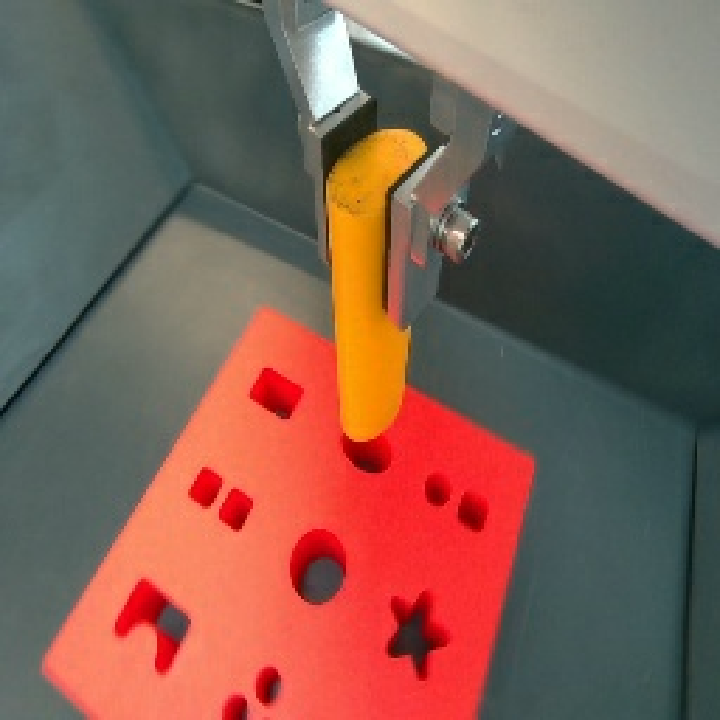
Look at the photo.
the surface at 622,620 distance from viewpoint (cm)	30.6
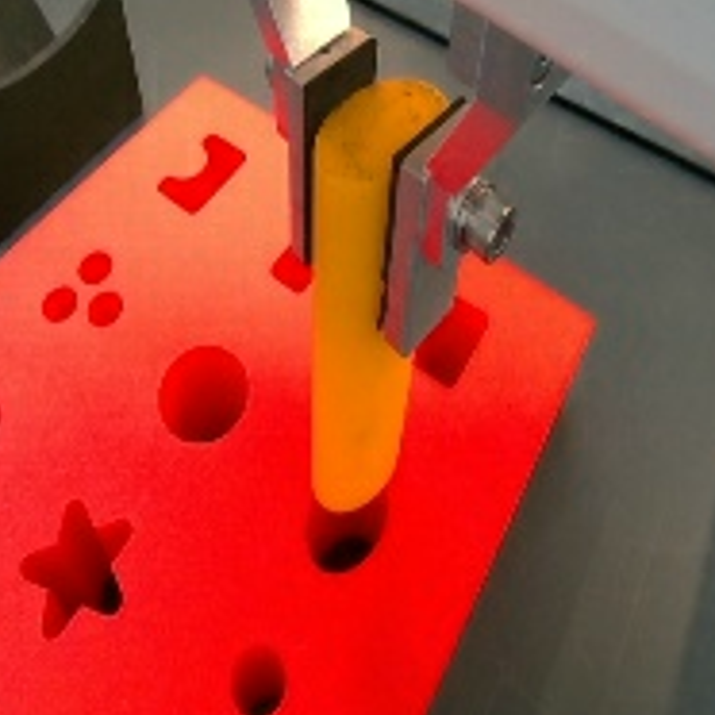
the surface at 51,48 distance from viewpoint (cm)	32.7
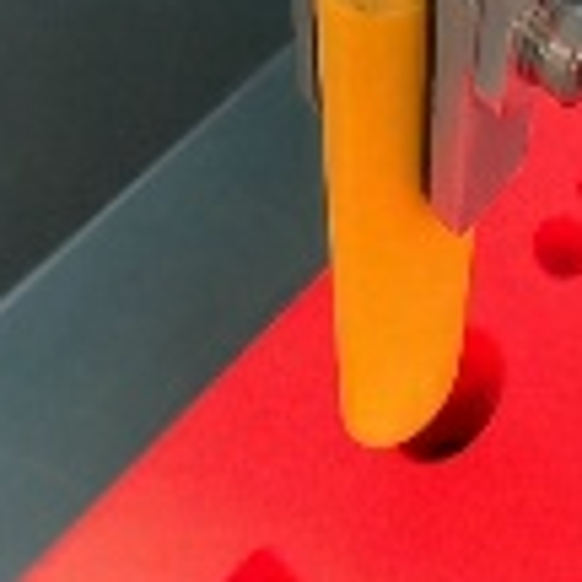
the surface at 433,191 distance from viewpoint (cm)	13.6
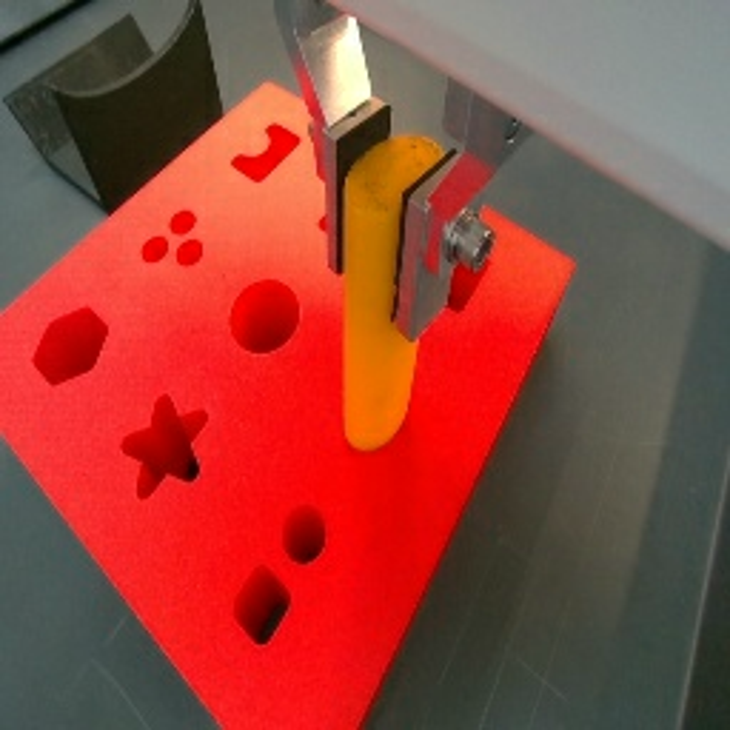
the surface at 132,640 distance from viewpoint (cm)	20.6
